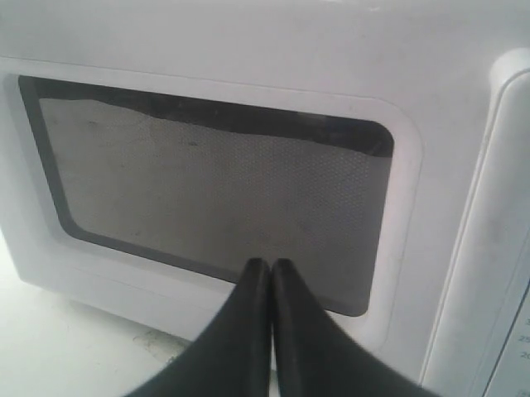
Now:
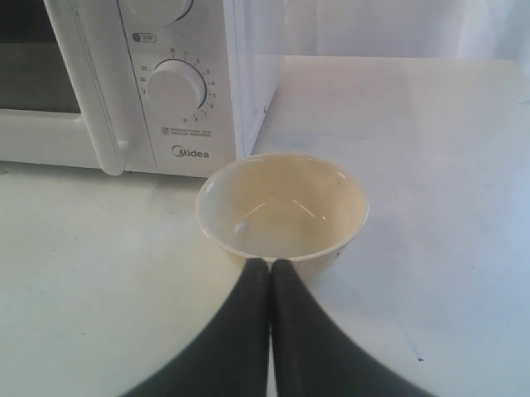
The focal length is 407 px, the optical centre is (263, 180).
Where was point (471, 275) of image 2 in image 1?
out of view
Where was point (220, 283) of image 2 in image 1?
out of view
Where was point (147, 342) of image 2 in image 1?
out of view
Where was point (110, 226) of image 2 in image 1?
out of view
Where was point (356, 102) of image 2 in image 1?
out of view
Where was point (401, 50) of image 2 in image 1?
out of view
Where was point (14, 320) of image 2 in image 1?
out of view
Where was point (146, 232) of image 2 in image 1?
out of view
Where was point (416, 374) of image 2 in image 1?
out of view
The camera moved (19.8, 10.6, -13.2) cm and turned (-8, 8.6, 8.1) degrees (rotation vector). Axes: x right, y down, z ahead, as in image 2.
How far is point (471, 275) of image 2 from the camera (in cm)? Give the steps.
Same point in image 1: out of view, so can't triangulate
Estimated depth ≈ 33.1 cm
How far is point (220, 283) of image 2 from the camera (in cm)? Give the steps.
Same point in image 1: out of view, so can't triangulate
Estimated depth ≈ 33.0 cm
